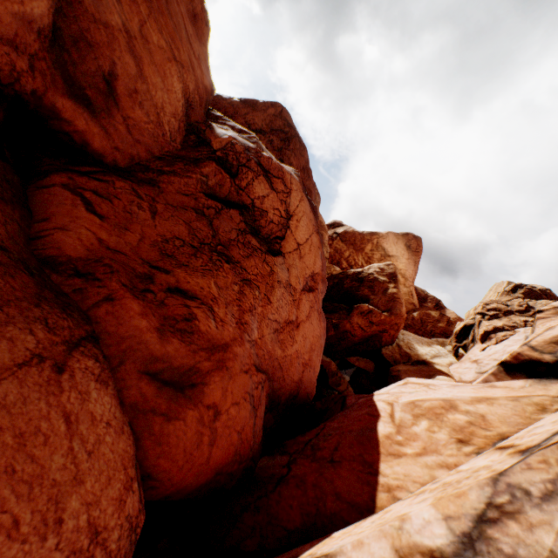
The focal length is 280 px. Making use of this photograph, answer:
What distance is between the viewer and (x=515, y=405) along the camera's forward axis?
8148 millimetres

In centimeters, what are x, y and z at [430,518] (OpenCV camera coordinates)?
(217, 343, 400)

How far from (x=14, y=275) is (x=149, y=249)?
3205 mm

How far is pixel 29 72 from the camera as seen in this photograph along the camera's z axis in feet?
24.7

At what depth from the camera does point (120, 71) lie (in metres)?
10.0

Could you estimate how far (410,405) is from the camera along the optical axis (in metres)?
9.20

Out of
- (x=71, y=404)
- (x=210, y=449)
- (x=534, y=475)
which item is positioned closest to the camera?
(x=534, y=475)

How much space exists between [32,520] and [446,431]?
926 centimetres

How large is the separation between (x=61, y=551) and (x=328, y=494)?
19.7ft

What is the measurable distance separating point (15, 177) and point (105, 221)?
2.54 meters

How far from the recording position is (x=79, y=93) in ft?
29.1

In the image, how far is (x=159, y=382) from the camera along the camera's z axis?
619cm

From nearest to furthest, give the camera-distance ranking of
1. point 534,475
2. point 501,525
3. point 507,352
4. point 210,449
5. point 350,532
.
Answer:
1. point 501,525
2. point 534,475
3. point 350,532
4. point 210,449
5. point 507,352

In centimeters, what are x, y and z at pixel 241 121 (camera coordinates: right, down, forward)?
(-462, -1960, 3475)

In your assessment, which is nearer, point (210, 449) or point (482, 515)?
point (482, 515)

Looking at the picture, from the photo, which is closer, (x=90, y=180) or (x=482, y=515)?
(x=482, y=515)

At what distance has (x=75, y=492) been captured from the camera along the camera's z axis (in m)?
4.11

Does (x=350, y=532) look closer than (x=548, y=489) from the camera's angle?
No

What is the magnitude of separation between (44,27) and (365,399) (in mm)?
15616

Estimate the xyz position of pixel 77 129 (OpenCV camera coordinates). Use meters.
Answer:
(-6.26, -4.64, 8.66)

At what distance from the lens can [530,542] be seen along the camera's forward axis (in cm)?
325

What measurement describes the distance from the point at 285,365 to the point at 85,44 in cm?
1371

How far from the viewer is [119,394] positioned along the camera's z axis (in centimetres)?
561
